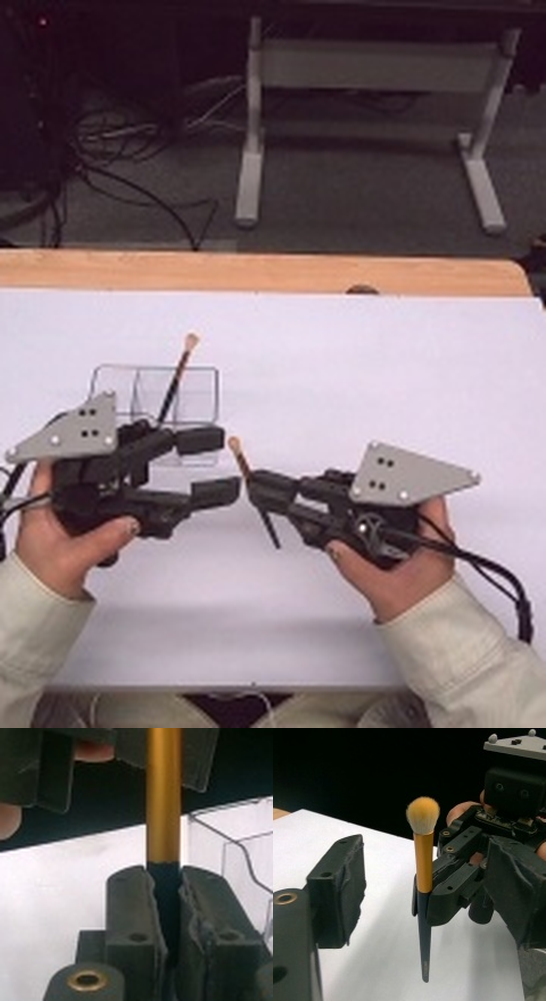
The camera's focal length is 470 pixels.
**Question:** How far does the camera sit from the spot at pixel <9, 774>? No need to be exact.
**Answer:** 95 millimetres.

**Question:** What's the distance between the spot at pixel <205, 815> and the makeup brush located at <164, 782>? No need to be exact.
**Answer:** 221 millimetres.

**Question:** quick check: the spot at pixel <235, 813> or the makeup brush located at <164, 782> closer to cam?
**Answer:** The makeup brush located at <164, 782>.

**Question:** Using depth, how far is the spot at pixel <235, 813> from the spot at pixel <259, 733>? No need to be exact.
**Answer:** 1151 millimetres.

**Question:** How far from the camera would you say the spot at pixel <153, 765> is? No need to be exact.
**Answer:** 84 millimetres.

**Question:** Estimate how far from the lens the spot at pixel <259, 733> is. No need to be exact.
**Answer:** 1371 millimetres.

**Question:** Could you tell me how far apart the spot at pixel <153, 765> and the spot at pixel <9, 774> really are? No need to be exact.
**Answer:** 31 millimetres.

